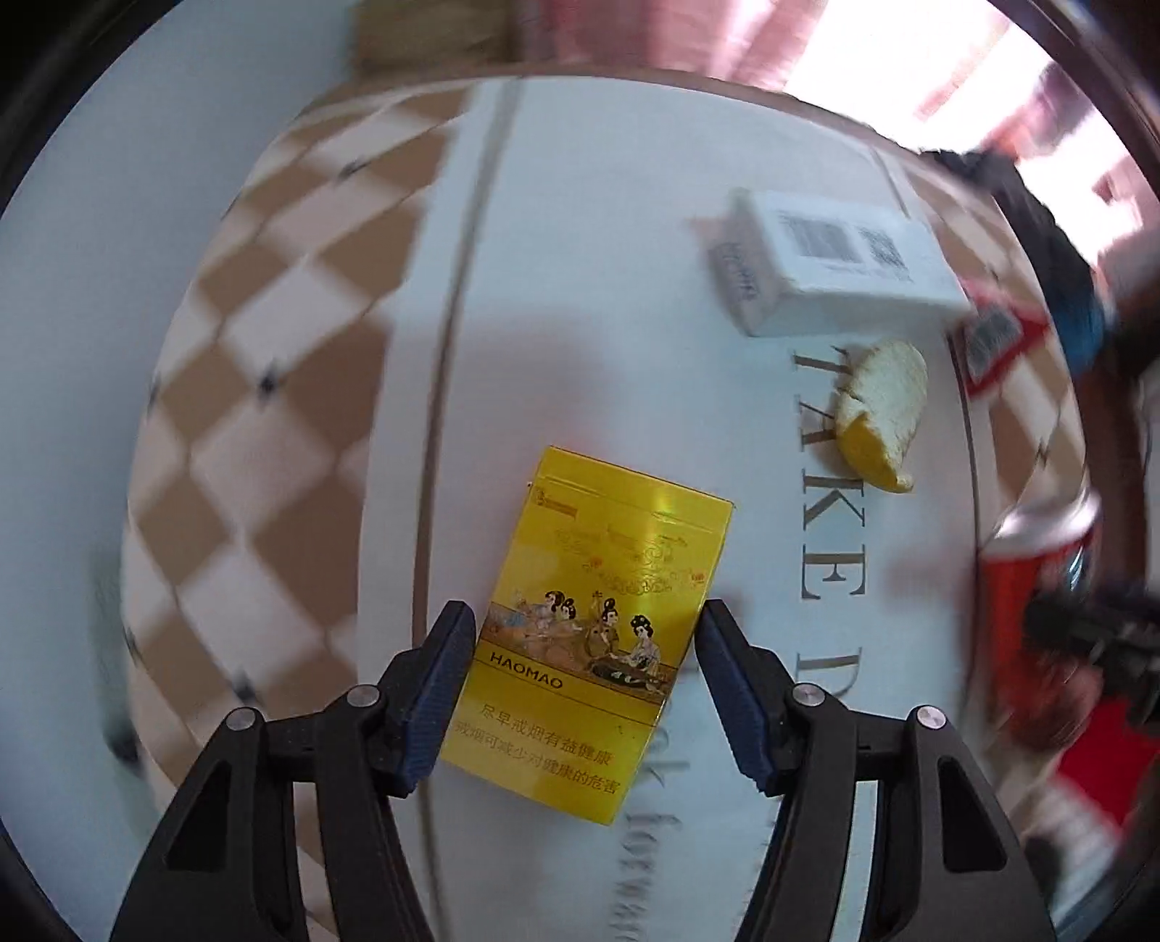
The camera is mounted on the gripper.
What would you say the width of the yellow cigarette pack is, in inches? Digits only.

2.0

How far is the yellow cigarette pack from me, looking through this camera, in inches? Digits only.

4.3

